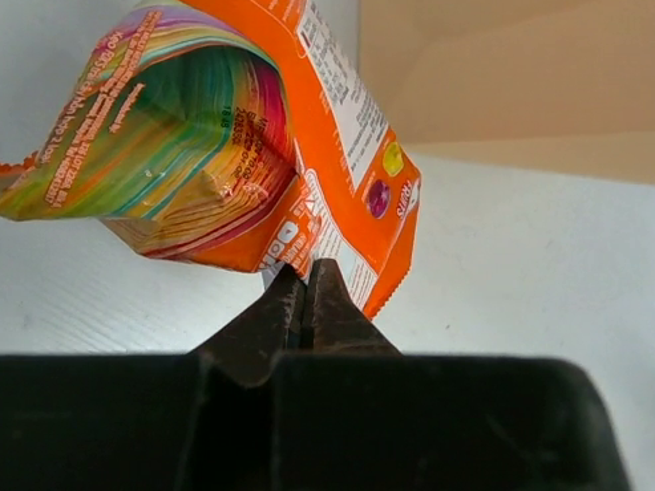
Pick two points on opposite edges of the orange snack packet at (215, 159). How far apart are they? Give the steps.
Real span: about 11.6 cm
Edge pixels: (99, 43), (373, 315)
Span in the image = sqrt((373 - 99)^2 + (315 - 43)^2) = 386 px
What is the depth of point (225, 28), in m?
0.13
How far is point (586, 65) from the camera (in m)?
0.19
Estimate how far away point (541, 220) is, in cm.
41.6
